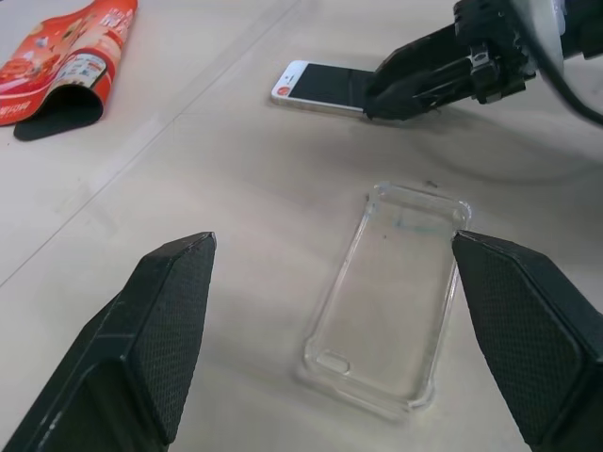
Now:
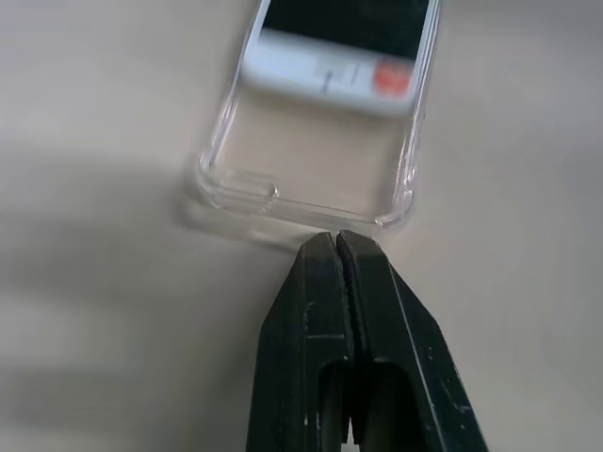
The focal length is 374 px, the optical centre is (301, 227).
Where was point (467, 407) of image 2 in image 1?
on the gripper
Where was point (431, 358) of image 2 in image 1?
on the gripper
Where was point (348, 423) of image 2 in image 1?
out of view
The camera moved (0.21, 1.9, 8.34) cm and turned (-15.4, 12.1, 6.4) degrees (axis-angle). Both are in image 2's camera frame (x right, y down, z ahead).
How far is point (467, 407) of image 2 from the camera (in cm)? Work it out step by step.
Match in image 1: it moves with the camera, so can't triangulate
Depth ≈ 5.3 cm
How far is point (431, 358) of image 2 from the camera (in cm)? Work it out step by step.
Match in image 1: it moves with the camera, so can't triangulate
Depth ≈ 5.7 cm
